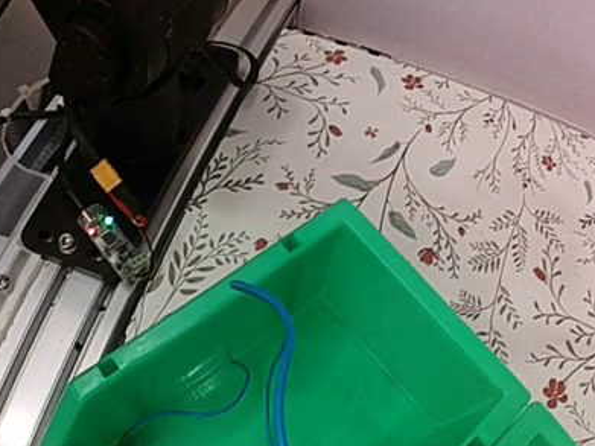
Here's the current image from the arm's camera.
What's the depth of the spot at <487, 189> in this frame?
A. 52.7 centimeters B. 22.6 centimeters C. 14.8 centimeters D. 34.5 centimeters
D. 34.5 centimeters
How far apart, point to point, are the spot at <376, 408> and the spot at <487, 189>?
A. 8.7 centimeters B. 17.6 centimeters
B. 17.6 centimeters
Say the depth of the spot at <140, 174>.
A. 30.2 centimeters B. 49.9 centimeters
A. 30.2 centimeters
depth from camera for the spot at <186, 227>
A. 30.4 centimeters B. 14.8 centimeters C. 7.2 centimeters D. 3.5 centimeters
A. 30.4 centimeters
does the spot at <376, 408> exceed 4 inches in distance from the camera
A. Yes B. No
A. Yes
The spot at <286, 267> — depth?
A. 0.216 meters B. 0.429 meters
A. 0.216 meters
